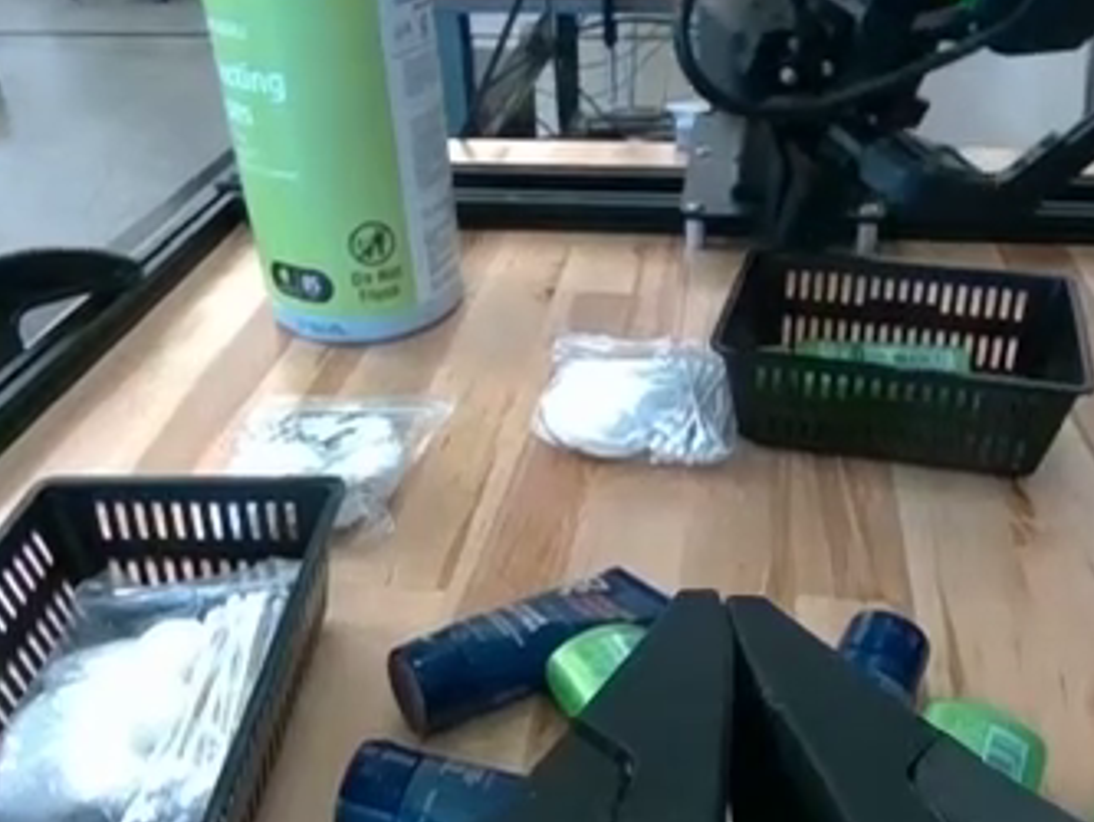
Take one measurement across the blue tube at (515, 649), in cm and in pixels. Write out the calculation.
Actual size ≈ 10.3 cm
Edge pixels: (395, 698), (661, 591)
Apparent size = sqrt((661 - 395)^2 + (698 - 591)^2) = 287 px
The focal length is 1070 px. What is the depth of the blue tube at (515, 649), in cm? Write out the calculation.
Depth = focal length * actual size / apparent size = 1070 * 10.3 / 287 = 38.4 cm
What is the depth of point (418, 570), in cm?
42.4
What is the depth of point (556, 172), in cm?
74.8
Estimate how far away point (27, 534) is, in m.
0.370
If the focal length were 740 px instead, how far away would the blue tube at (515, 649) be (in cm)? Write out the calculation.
Depth = focal length * actual size / apparent size = 740 * 10.3 / 287 = 26.6 cm
